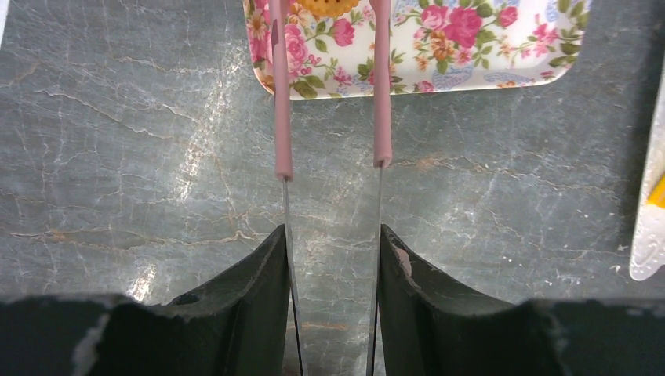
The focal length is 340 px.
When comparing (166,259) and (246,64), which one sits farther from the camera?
(166,259)

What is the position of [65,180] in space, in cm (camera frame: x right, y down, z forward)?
(-18.0, -0.6, 22.2)

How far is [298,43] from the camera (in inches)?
8.19

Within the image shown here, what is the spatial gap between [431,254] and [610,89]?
0.19 m

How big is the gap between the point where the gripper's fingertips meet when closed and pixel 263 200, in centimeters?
11.3

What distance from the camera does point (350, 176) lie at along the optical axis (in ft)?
0.83

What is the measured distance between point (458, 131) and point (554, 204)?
0.12m

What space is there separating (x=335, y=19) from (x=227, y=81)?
7.7cm

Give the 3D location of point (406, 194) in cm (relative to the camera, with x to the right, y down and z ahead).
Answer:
(5.4, 0.4, 26.5)

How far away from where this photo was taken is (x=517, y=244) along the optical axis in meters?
0.30

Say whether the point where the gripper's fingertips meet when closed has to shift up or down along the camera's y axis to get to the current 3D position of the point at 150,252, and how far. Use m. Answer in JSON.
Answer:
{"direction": "down", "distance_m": 0.029}

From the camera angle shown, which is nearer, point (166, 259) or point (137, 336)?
point (137, 336)

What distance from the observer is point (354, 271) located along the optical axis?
28.7 cm

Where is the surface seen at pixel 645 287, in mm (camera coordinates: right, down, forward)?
(322, 103, 352)

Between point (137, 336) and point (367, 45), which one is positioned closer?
point (137, 336)

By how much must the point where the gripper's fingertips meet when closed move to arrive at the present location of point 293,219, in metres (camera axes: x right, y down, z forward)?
(-0.032, 0.005, 0.110)

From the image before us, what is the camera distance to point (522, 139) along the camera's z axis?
0.26 meters

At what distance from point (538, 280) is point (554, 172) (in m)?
0.11

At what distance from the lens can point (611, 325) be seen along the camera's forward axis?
33mm

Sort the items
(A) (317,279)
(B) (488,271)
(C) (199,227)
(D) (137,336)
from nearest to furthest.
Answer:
(D) (137,336) < (C) (199,227) < (A) (317,279) < (B) (488,271)

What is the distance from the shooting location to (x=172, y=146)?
0.22 metres

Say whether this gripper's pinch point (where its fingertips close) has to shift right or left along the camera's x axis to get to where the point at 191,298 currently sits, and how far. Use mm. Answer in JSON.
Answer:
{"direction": "left", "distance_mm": 30}

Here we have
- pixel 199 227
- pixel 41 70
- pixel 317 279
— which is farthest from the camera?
pixel 317 279

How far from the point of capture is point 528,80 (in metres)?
0.23

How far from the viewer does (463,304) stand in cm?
6.6

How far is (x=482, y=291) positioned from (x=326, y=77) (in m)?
0.24

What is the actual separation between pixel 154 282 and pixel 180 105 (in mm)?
142
